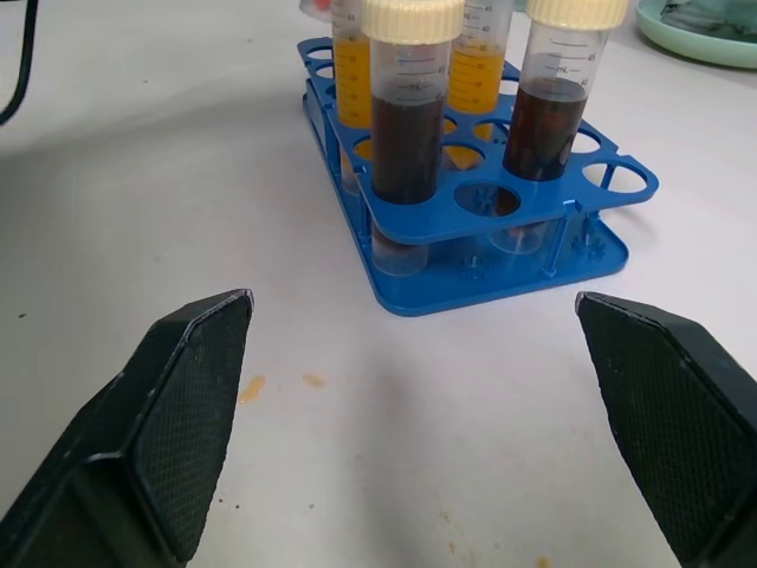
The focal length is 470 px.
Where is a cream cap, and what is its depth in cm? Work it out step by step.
Pixel: (406, 23)
Endpoints: (362, 22), (461, 22)
Size in the image = 461 - 362 = 99 px
True size ~ 3.2 cm
Distance from the camera = focal length * true size / size in the image = 470 * 3.2 / 99 = 15.2 cm
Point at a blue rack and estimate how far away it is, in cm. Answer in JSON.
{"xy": [468, 271], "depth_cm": 21.7}
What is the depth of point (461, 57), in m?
0.24
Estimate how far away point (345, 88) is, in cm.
22.9
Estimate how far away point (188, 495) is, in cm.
6.8
